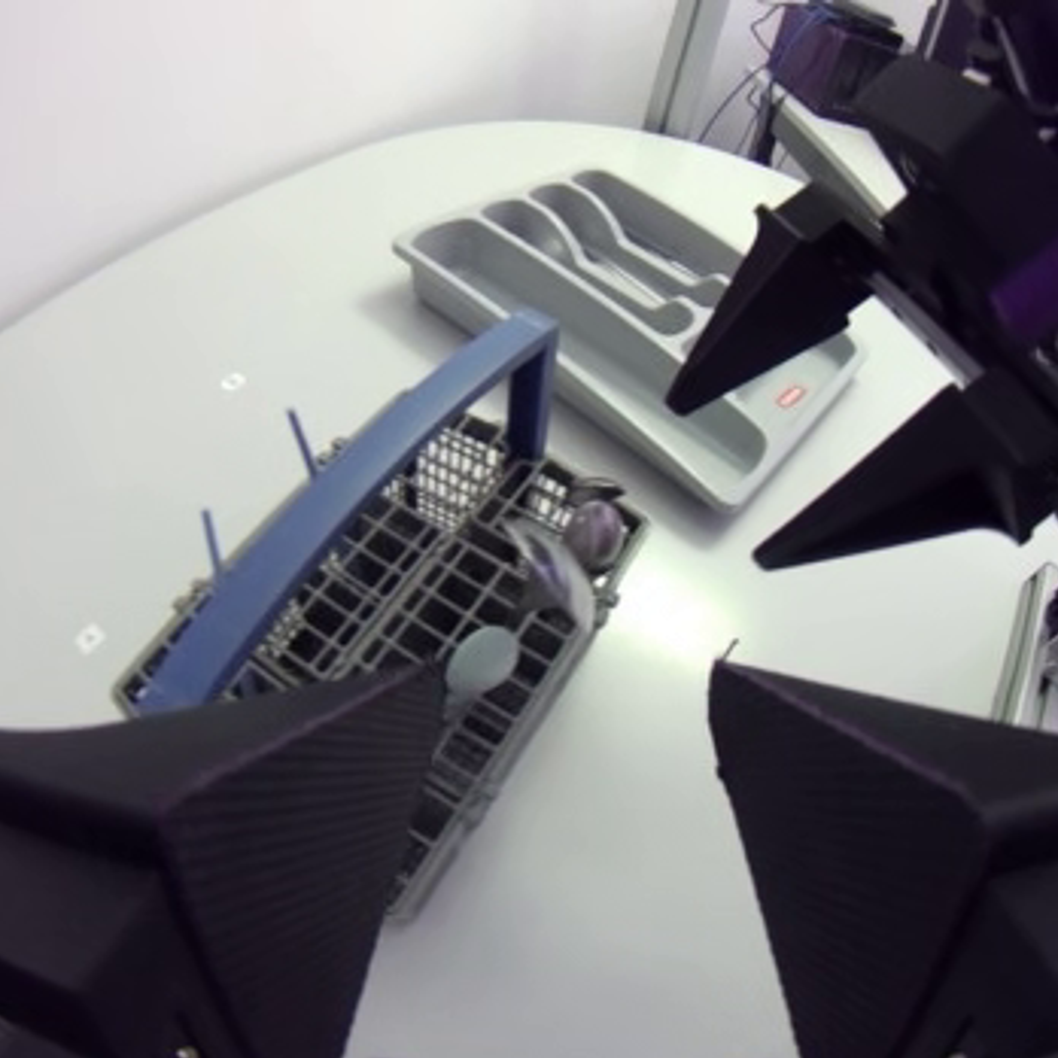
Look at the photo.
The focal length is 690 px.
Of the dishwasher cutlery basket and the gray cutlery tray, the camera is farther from the gray cutlery tray.
